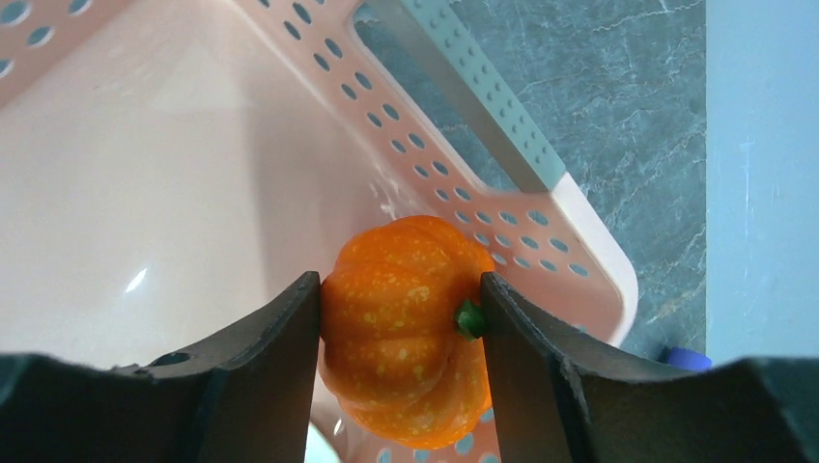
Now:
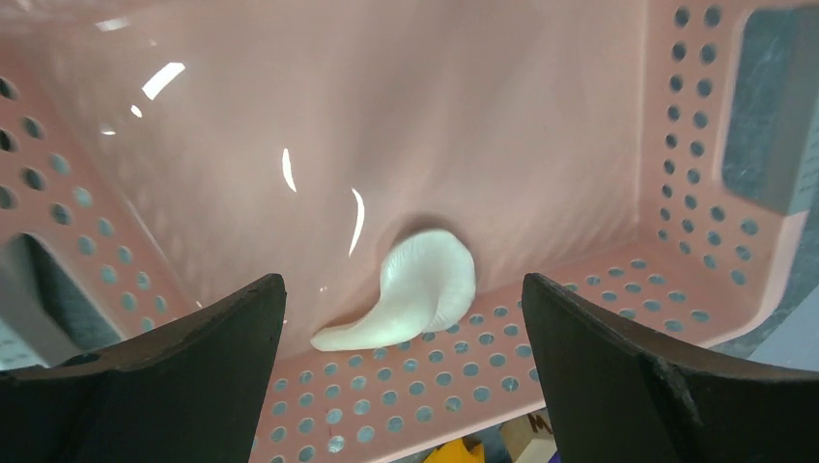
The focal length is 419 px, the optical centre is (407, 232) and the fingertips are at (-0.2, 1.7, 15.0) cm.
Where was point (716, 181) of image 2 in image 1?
[479, 185]
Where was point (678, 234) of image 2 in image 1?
[506, 251]
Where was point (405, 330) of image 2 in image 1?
out of view
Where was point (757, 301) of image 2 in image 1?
[612, 285]
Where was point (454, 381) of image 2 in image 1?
out of view
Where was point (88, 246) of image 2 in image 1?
out of view
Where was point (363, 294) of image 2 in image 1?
out of view
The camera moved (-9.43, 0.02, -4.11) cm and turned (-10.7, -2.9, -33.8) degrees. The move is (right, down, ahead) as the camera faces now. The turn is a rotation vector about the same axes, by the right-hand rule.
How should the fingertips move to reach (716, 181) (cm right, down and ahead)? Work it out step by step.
In image 1: (479, 185)
Lens distortion: small
Without the rotation = (479, 185) rotated by (10.7, 2.9, 33.8) degrees = (540, 164)
Disparity in x = 540 - 716 = -176 px
Pixels from centre = 540 - 407 = 133 px
Depth = (focal length * move right - pixels from centre * move ahead) / disparity = (419 * (-9.43) - 133 * (-4.11)) / (-176) = (-3951.17 - (-546.63)) / (-176) = -3404.54 / (-176) = 19.3 cm
Right of the camera: about 14.4 cm
Down from the camera: about -2.4 cm
Offset = (right, down, depth) - fingertips = (14.4, -2.4, 19.3) - (-0.2, 1.7, 15.0) = (14.6, -4.1, 4.3) cm
Between the fingers? no
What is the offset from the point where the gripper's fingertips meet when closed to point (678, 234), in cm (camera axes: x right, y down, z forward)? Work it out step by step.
In image 1: (506, 251)
Lens distortion: small
Without the rotation = (506, 251) rotated by (10.7, 2.9, 33.8) degrees = (522, 235)
Disparity in x = 522 - 678 = -156 px
Pixels from centre = 522 - 407 = 115 px
Depth = (focal length * move right - pixels from centre * move ahead) / disparity = (419 * (-9.43) - 115 * (-4.11)) / (-156) = (-3951.17 - (-472.65)) / (-156) = -3478.52 / (-156) = 22.3 cm
Right of the camera: about 14.6 cm
Down from the camera: about 0.1 cm
Offset = (right, down, depth) - fingertips = (14.6, 0.1, 22.3) - (-0.2, 1.7, 15.0) = (14.8, -1.6, 7.3) cm
Between the fingers? no
